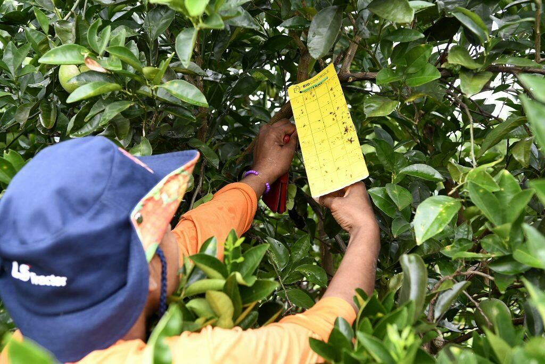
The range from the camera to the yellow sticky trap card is 1.40 meters.
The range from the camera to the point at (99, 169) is 1.12 meters.
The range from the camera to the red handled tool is 1.60 meters.
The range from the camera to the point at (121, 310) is 1.11 meters.
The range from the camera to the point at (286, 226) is 1.89 meters.
